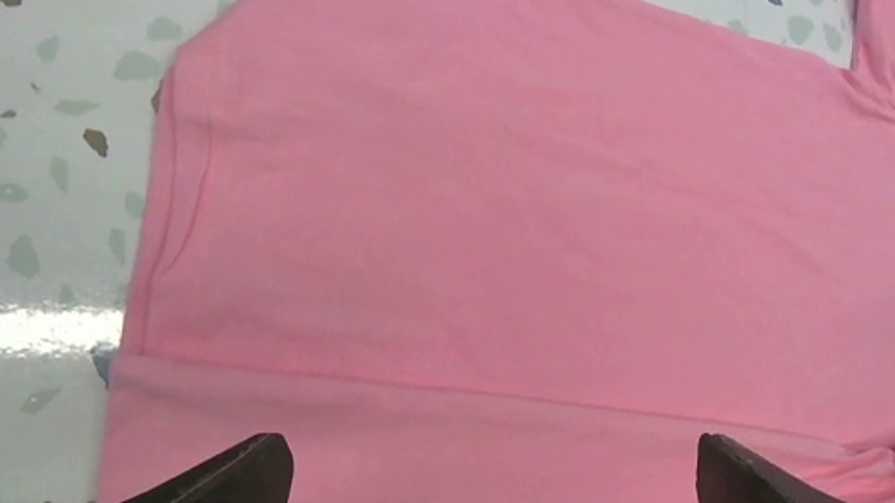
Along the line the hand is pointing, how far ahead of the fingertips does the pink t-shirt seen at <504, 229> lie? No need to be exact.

The pink t-shirt seen at <504, 229> is 8 in ahead.

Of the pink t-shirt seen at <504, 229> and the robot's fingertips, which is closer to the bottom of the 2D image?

The robot's fingertips are closer to the bottom edge than the pink t-shirt seen at <504, 229>.

